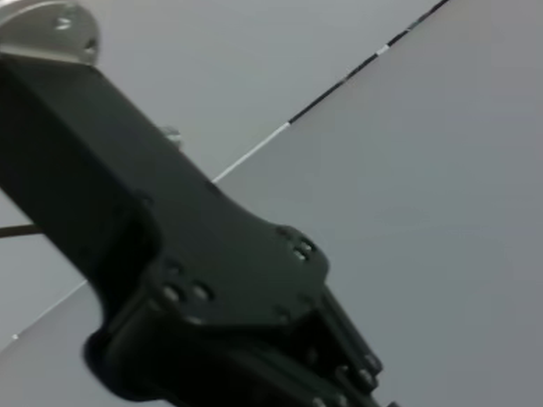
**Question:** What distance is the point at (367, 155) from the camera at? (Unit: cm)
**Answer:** 73.1 cm.

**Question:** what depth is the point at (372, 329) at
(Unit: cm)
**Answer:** 60.8 cm.

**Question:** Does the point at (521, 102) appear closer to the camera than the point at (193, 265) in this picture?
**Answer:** No.

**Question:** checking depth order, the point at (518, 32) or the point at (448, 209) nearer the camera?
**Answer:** The point at (448, 209).

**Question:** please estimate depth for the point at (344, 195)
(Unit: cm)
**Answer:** 71.0 cm.

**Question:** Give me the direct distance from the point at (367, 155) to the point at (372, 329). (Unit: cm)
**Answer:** 18.2 cm.

